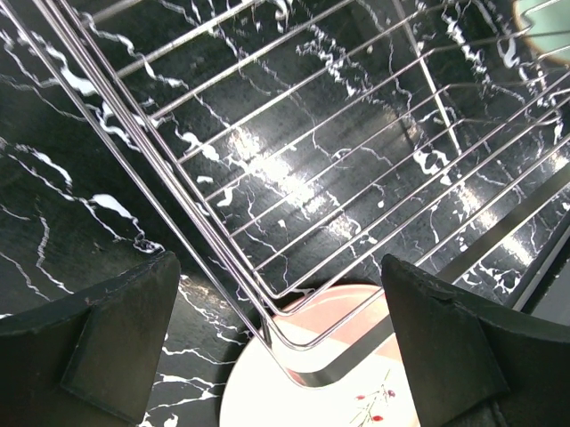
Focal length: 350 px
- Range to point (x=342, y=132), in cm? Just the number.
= 27.8
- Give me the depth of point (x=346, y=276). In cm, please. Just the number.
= 30.0
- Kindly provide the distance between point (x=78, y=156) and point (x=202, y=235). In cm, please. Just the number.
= 9.4
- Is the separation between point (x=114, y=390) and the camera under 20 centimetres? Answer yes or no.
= Yes
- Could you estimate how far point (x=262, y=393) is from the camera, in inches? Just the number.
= 11.4
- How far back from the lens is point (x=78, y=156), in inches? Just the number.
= 8.7
